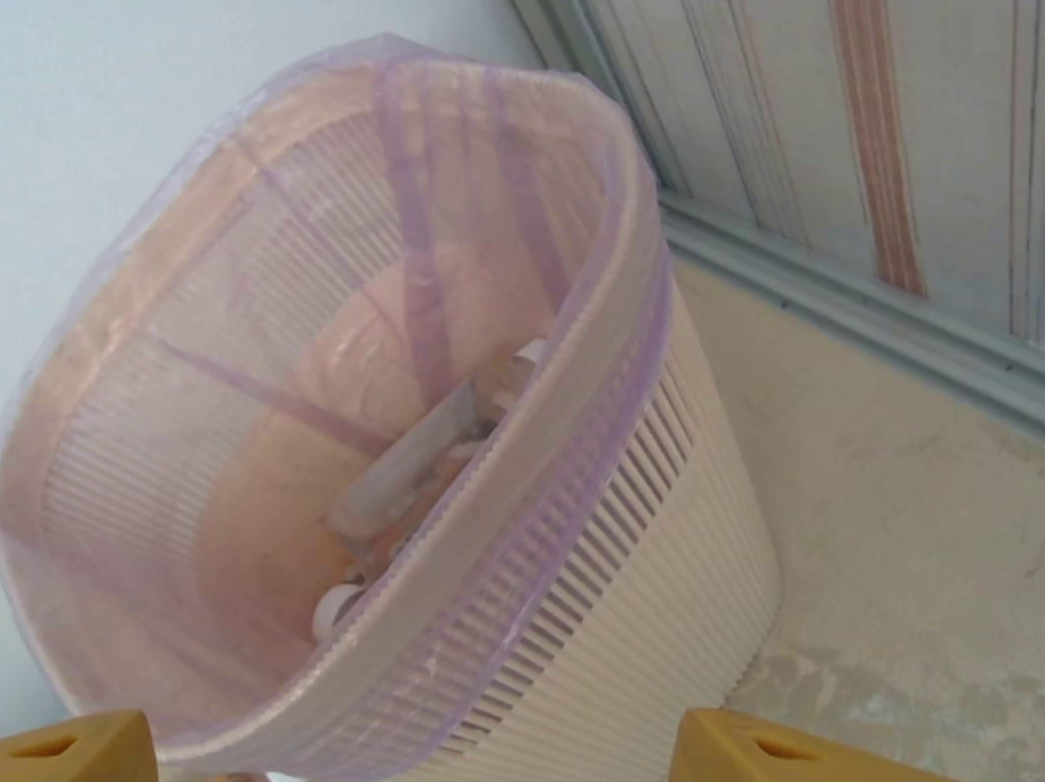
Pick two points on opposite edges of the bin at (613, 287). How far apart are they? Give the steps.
True span ≈ 30.6 cm
Edge pixels: (25, 378), (738, 449)
Span in pixels = √((738 - 25)² + (449 - 378)²) = 717 px
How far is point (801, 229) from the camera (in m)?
0.55
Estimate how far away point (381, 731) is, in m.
0.23
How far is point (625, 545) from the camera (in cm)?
26.8
